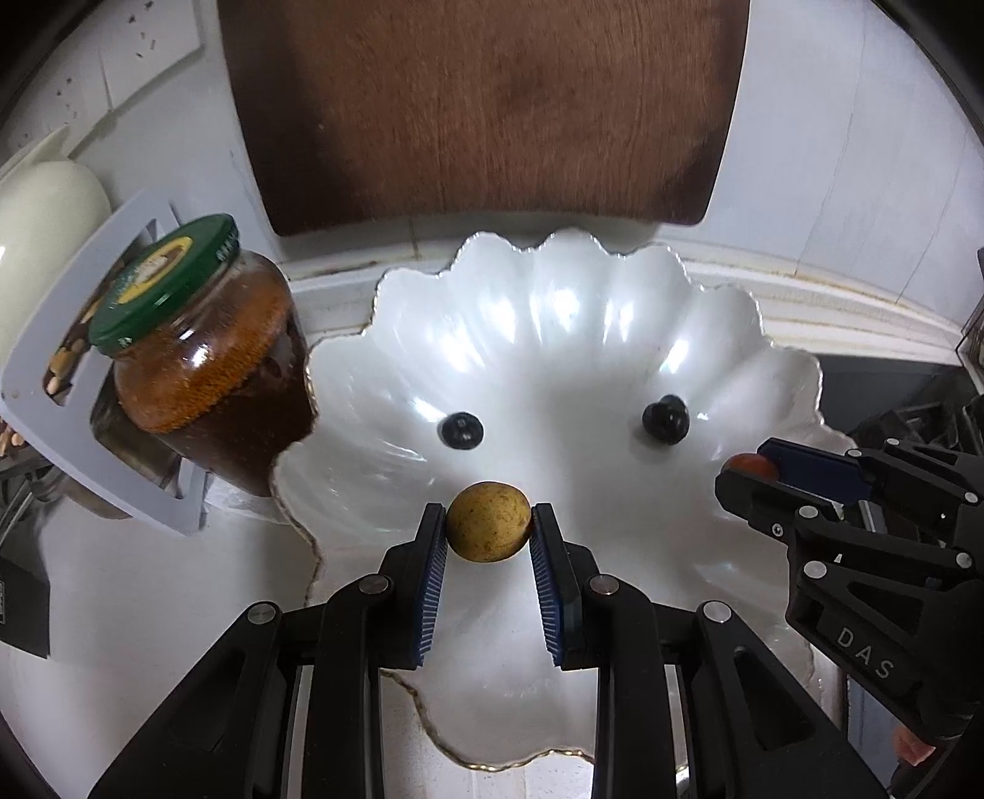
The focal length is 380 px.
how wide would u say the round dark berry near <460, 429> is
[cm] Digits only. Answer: 2.5
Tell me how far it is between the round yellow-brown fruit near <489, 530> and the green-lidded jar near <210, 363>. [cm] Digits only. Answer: 12.1
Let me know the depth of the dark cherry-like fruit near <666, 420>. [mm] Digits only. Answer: 189
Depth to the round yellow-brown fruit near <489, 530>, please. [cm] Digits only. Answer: 10.4
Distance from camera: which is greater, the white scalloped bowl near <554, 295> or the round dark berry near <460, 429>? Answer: white scalloped bowl
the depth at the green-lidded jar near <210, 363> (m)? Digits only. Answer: 0.116
